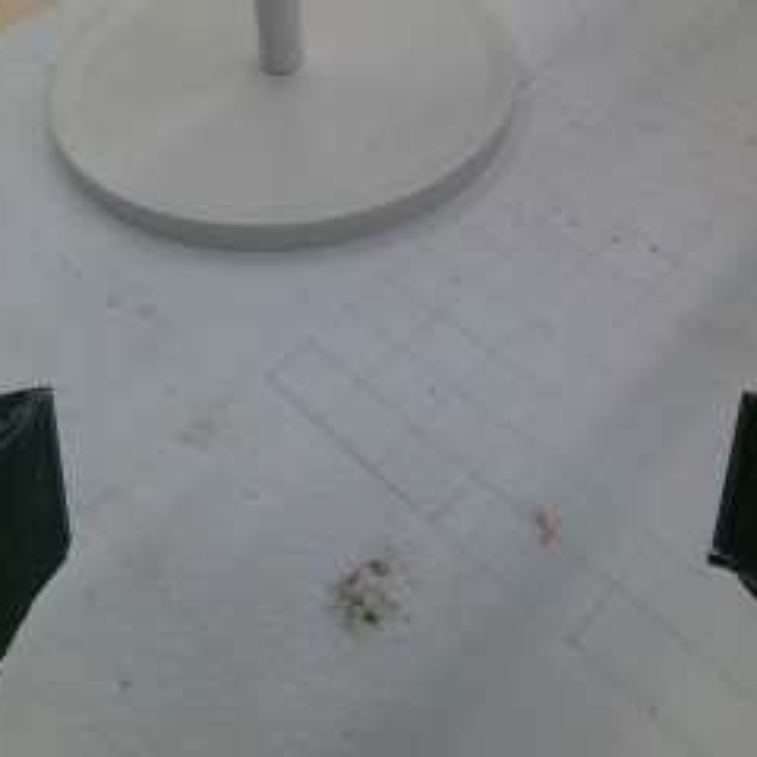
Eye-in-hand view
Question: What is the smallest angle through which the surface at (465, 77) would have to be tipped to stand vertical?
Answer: 89 degrees

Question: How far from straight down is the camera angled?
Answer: 33 degrees

